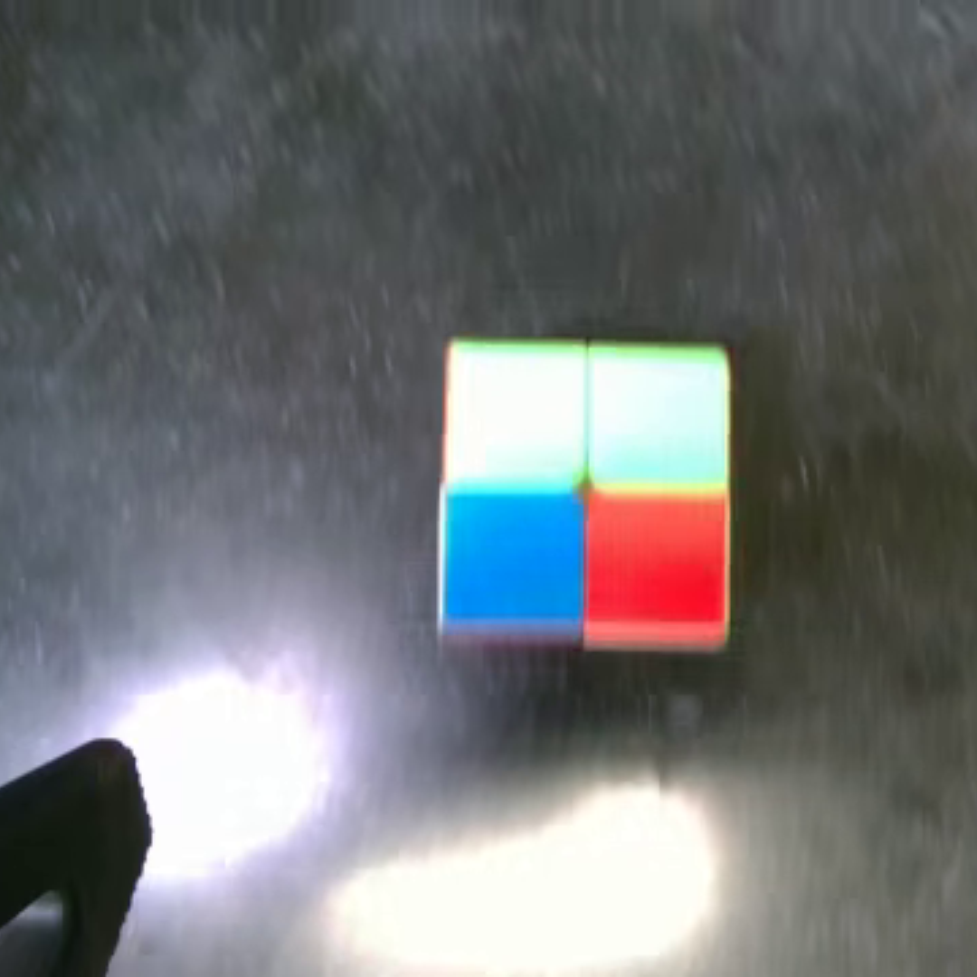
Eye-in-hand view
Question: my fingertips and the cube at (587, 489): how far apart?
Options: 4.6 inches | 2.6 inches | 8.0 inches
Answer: 2.6 inches

